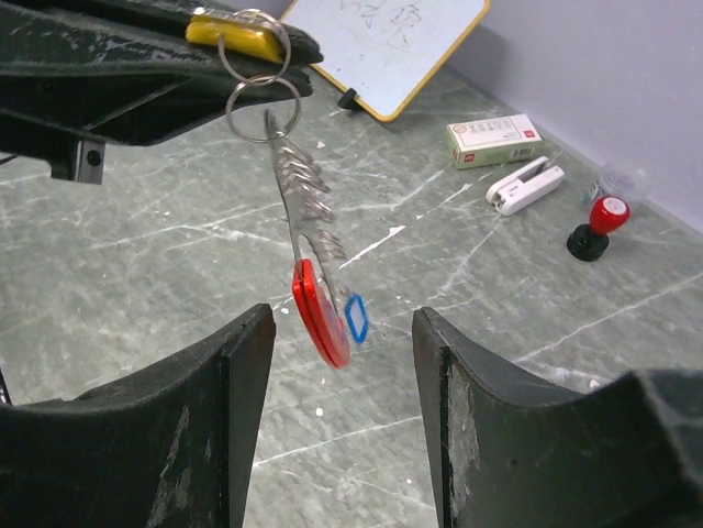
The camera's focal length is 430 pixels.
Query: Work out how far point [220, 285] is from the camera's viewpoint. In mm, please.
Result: The camera is 471 millimetres from point [220, 285].
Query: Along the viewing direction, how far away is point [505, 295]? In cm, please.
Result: I'd say 47.1 centimetres.
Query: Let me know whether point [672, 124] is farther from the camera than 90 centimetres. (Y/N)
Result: N
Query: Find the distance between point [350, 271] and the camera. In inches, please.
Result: It's roughly 19.1 inches from the lens.
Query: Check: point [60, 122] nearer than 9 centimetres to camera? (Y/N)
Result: N
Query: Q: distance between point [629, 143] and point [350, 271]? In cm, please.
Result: Somewhere around 40.7 centimetres.
